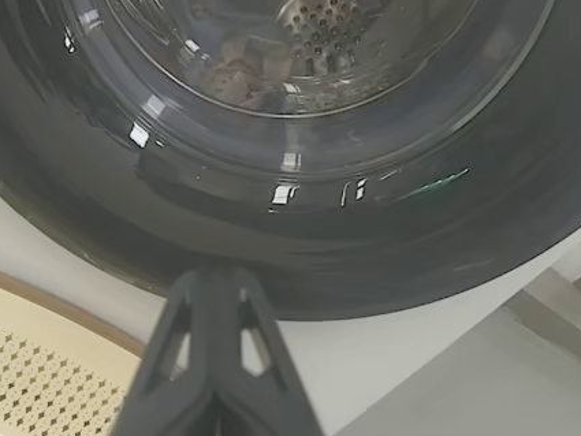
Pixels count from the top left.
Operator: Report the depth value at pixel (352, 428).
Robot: approx. 0.848 m
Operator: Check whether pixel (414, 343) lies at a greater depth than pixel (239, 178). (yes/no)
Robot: yes
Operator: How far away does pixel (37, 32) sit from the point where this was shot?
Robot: approx. 0.373 m
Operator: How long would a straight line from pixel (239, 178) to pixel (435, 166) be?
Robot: approx. 0.123 m
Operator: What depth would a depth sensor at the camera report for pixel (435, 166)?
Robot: approx. 0.412 m
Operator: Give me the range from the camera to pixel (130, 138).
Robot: approx. 0.411 m
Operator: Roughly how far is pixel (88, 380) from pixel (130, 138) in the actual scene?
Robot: approx. 0.230 m
